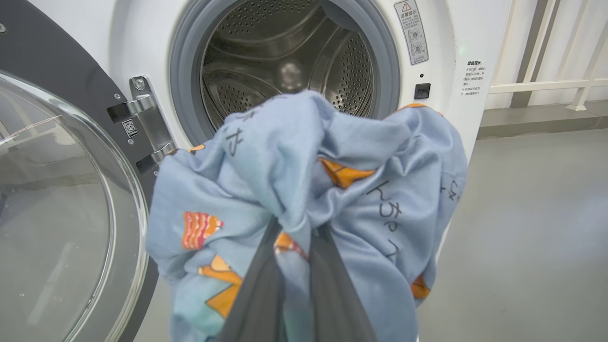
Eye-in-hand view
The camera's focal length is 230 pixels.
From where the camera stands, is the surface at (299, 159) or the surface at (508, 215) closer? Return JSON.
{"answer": "surface at (299, 159)"}
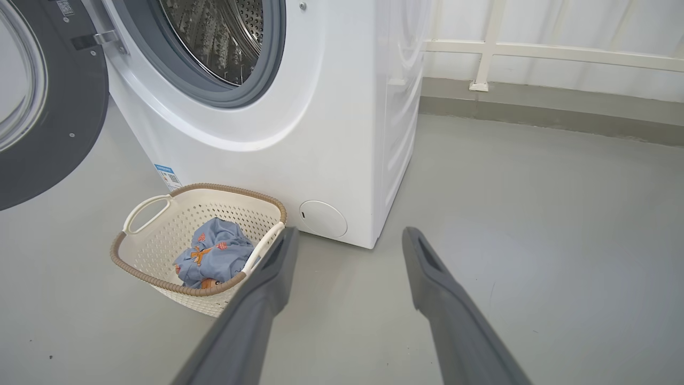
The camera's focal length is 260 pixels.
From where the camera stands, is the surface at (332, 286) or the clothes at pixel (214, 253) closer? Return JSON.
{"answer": "clothes at pixel (214, 253)"}
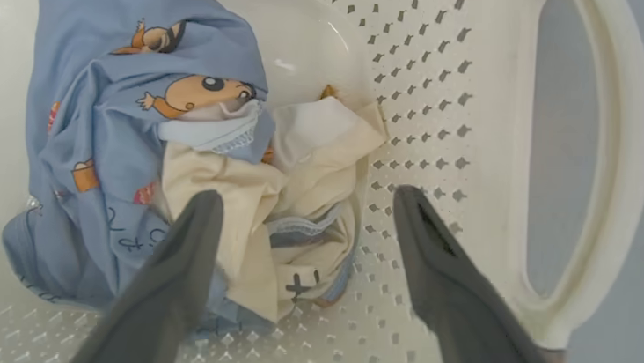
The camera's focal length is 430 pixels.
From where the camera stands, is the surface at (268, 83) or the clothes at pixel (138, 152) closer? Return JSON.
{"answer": "clothes at pixel (138, 152)"}
